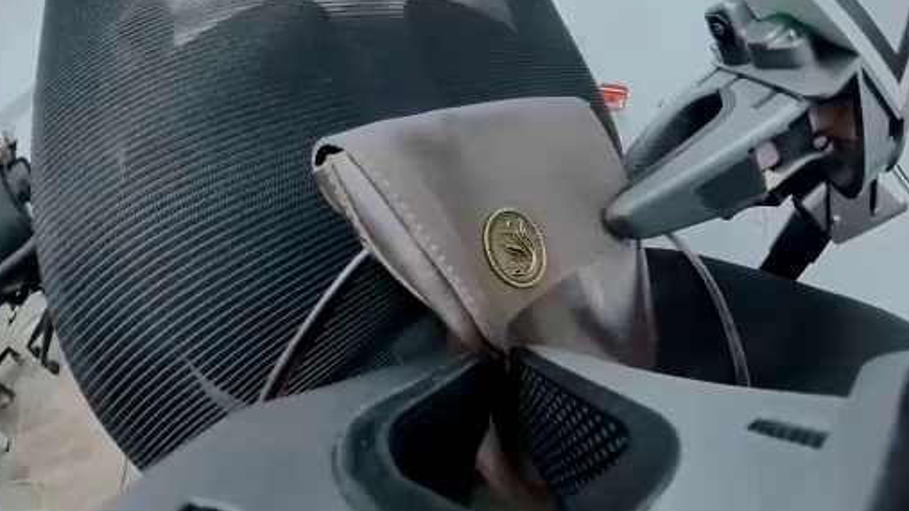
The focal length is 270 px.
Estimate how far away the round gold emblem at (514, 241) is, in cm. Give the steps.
Physical span ≈ 3.2 cm
Endpoints: (514, 210), (514, 287)
Apparent span = 287 - 210 = 77 px
Depth = focal length × physical span / apparent span = 270 × 3.2 / 77 = 11.2 cm
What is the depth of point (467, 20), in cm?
19.6
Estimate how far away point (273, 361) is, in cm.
10.3
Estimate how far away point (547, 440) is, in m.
0.08
